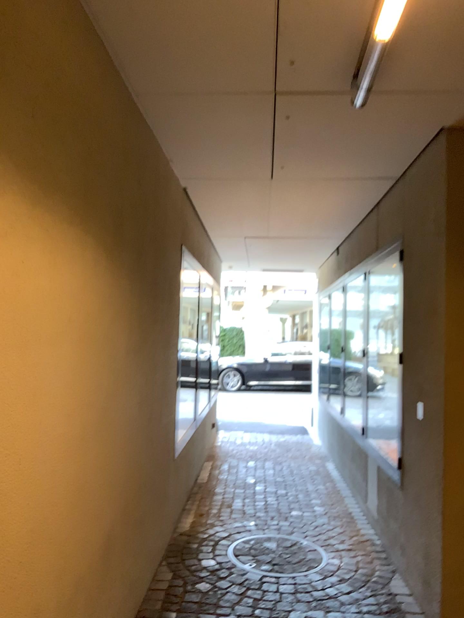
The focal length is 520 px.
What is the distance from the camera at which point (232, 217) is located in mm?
4996

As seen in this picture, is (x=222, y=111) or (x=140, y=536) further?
(x=140, y=536)

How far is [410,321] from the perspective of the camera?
3.04 m

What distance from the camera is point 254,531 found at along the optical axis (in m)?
3.85

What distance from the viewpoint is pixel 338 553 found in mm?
3537

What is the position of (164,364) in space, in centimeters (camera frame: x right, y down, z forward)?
(-45, 38, 341)

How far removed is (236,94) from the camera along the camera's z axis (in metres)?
2.36

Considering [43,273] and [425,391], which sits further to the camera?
[425,391]

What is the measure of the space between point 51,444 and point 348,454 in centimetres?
378

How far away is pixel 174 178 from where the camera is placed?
3.61 m

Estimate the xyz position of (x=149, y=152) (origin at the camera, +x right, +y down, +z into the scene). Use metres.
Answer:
(-0.45, -0.84, 2.82)

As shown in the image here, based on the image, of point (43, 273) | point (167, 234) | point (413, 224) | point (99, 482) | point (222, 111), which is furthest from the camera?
point (167, 234)

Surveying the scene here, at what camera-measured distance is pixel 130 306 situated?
253cm

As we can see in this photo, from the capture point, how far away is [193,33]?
6.20 feet

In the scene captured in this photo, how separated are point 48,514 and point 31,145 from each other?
1.08 meters

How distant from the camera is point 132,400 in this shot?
2.60m

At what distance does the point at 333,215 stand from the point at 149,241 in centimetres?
232

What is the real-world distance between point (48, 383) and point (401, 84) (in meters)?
1.87

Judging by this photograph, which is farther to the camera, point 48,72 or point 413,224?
point 413,224

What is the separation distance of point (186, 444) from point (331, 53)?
11.6 feet

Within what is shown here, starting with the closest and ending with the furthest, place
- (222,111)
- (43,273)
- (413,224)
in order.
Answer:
1. (43,273)
2. (222,111)
3. (413,224)

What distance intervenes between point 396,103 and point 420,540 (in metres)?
2.31

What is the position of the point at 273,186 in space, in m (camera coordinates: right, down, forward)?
(0.29, -0.89, 3.81)
